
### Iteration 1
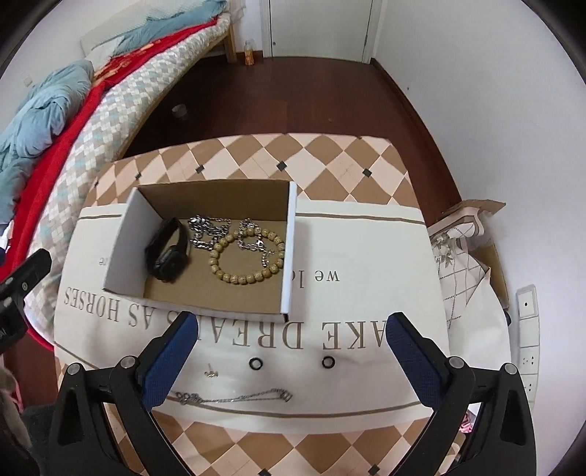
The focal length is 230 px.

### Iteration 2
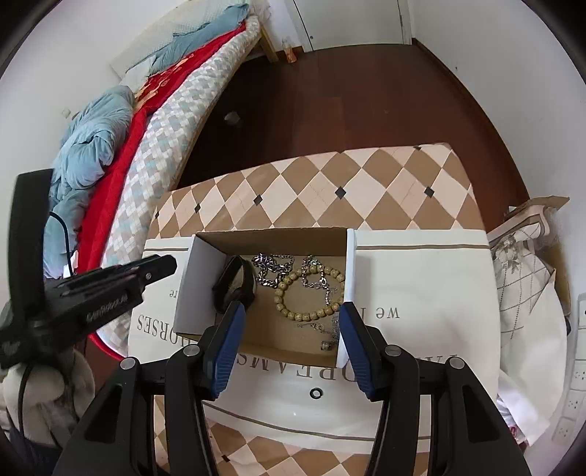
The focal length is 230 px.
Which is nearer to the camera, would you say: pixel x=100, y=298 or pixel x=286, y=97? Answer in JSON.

{"value": "pixel x=100, y=298"}

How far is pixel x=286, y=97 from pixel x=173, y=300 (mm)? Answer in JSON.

{"value_mm": 1297}

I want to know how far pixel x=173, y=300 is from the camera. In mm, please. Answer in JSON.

{"value_mm": 318}

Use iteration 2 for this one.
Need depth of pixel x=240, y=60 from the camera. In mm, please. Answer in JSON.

{"value_mm": 833}

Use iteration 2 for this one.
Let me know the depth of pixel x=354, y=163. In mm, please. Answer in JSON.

{"value_mm": 298}

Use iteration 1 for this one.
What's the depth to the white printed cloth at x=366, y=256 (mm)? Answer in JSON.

{"value_mm": 248}

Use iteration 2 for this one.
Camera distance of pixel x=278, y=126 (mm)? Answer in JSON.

{"value_mm": 1056}

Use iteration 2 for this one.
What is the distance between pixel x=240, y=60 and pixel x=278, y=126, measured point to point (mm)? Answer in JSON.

{"value_mm": 436}

